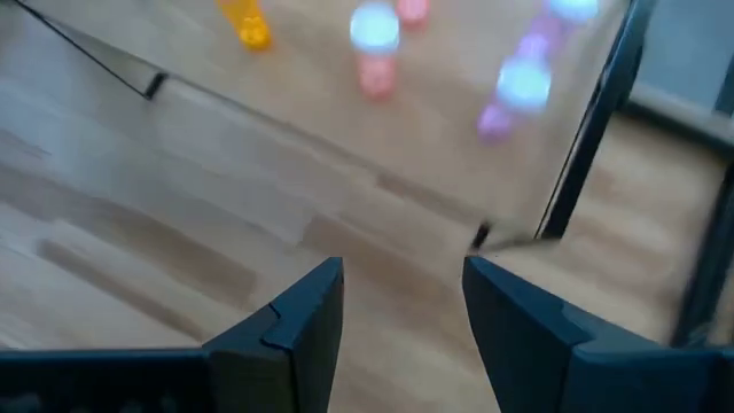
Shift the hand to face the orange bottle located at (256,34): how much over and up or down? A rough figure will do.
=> Left by 4 inches / up by 3 inches.
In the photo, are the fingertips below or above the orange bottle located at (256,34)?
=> Below.
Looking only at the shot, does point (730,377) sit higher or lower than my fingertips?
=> Lower.
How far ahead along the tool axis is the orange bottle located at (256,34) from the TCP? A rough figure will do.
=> Approx. 7 inches.
